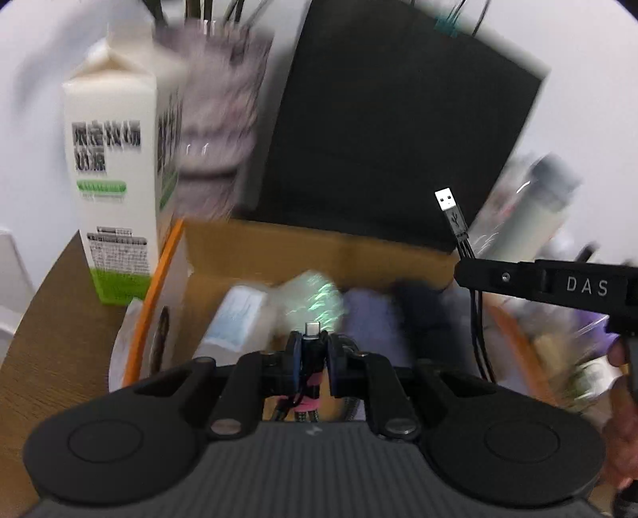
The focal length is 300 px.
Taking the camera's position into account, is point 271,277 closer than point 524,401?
No

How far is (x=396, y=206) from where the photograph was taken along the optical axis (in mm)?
320

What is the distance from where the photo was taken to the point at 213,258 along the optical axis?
0.900ft

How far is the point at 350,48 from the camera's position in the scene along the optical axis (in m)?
0.212

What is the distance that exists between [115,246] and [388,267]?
26.4cm

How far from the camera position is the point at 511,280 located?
0.137 m

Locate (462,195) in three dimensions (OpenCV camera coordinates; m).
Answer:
(0.169, -0.082, 0.306)

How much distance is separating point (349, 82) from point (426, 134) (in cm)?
9.4

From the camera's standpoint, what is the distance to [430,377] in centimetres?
8.0

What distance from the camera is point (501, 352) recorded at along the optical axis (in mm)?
260

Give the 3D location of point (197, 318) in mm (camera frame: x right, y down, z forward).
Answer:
(-105, 46, 252)

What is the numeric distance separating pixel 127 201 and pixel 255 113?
0.545 feet

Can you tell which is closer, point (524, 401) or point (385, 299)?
point (524, 401)

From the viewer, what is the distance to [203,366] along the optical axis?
8.5cm

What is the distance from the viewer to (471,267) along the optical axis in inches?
6.19

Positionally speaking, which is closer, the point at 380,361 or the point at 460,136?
the point at 380,361

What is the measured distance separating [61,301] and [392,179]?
1.193ft
